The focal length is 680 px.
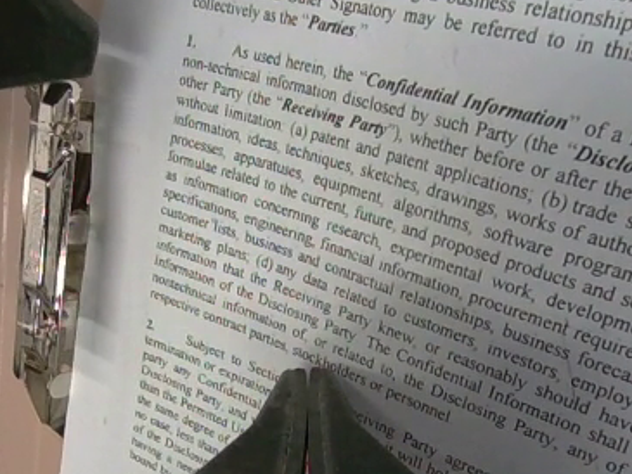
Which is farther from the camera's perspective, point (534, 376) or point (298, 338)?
point (298, 338)

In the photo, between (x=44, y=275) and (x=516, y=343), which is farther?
(x=44, y=275)

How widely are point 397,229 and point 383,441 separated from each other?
4.6cm

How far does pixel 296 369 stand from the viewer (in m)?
0.142

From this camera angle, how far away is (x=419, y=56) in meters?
0.130

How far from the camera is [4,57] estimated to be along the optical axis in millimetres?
132

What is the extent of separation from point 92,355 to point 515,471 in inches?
4.58

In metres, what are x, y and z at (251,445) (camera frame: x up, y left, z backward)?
(-0.030, 0.009, -0.097)

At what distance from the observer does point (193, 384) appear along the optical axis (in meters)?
0.168

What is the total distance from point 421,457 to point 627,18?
3.51 inches

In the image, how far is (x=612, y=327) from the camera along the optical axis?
11.7 cm

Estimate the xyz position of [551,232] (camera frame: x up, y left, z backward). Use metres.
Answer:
(0.001, -0.042, -0.121)

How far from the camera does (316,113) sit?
0.466 feet

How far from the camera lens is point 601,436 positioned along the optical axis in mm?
119

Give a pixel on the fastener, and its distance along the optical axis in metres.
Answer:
(47, 249), 0.178 metres

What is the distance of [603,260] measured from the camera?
0.117 meters

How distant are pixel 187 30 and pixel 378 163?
5.6cm

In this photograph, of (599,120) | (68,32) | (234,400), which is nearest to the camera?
(599,120)
